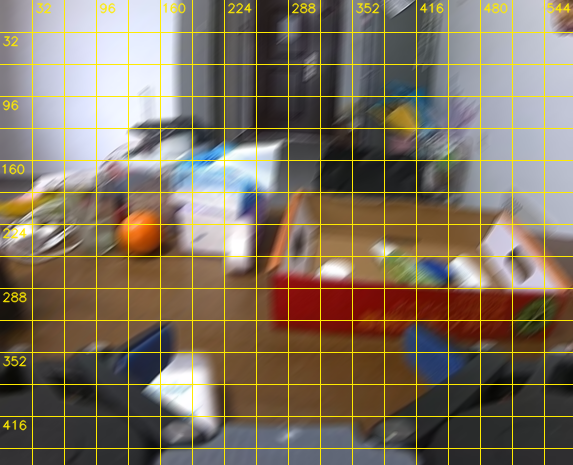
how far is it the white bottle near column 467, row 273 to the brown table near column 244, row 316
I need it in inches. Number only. 11.0
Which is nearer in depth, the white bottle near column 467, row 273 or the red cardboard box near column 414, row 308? red cardboard box
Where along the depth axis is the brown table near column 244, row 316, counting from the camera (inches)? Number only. 15.1
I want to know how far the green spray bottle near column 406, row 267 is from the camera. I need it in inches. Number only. 16.7
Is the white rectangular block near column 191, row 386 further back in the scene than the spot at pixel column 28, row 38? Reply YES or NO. NO
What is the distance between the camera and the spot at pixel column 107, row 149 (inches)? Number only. 108.5
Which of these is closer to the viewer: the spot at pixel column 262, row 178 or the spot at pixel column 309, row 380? spot at pixel column 309, row 380
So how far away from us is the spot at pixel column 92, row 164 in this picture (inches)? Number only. 111.6
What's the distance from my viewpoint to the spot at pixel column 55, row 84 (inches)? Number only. 99.5
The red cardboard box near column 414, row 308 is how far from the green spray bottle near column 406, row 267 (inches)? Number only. 4.0
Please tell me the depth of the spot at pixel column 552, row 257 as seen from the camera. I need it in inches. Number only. 20.3
